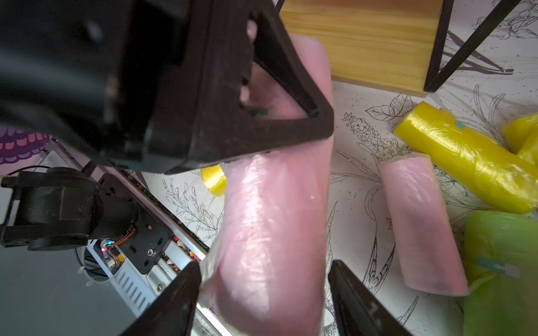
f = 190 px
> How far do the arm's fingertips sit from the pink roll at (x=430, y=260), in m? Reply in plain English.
Measured at the fingertips, my distance to the pink roll at (x=430, y=260) is 0.199 m.
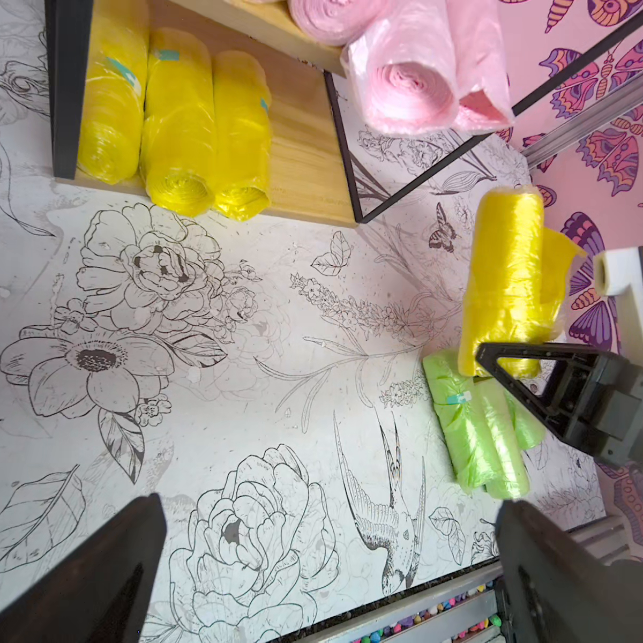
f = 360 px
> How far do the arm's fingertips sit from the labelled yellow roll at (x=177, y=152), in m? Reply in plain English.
Measured at the fingertips, my distance to the labelled yellow roll at (x=177, y=152) is 0.258 m.
